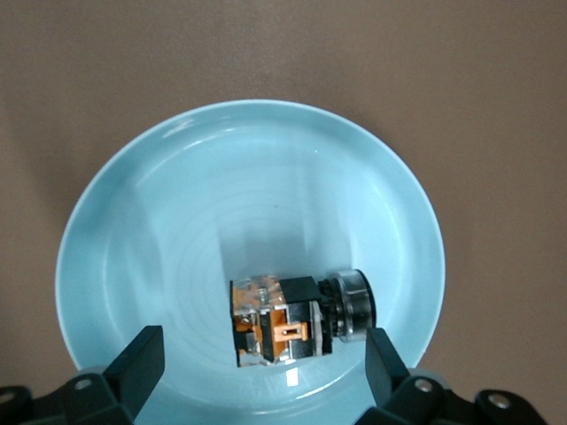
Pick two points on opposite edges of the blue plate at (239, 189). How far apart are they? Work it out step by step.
True size ~ 18.1 cm
Opposite edges: (58, 262), (443, 262)
Apparent size = 443 - 58 = 385 px
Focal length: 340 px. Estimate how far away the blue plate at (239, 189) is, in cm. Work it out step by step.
Depth = focal length * true size / apparent size = 340 * 18.1 / 385 = 16.0 cm
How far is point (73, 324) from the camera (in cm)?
15.9
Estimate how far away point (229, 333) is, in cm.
18.5
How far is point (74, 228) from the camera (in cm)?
14.8
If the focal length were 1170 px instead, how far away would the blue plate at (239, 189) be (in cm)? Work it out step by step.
Depth = focal length * true size / apparent size = 1170 * 18.1 / 385 = 55.0 cm
